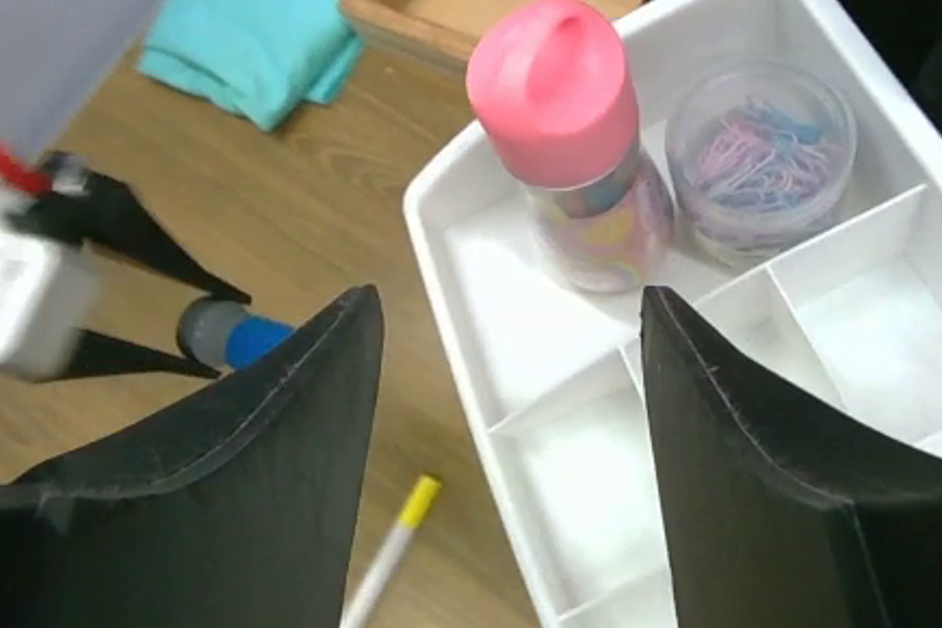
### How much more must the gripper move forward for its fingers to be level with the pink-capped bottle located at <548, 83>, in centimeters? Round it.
Close to 7 centimeters.

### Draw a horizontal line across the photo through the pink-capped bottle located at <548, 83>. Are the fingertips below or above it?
In the photo, the fingertips are below the pink-capped bottle located at <548, 83>.

